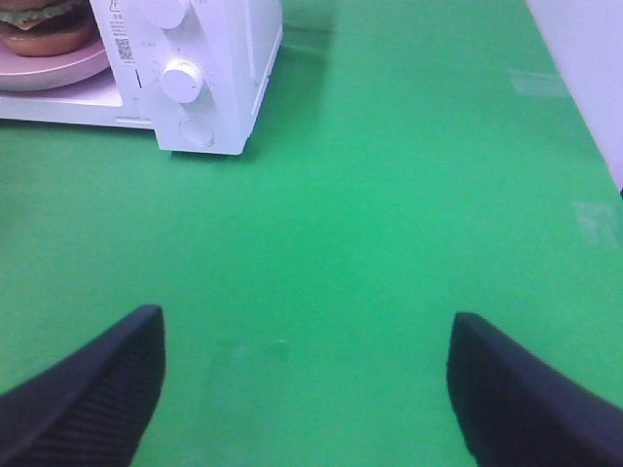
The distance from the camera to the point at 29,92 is 20.7 inches.
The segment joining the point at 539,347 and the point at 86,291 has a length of 14.8 inches.
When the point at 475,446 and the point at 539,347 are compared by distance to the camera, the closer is the point at 475,446.
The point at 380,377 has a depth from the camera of 14.5 inches.
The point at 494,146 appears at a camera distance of 22.0 inches.
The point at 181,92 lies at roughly 17.7 inches from the camera.
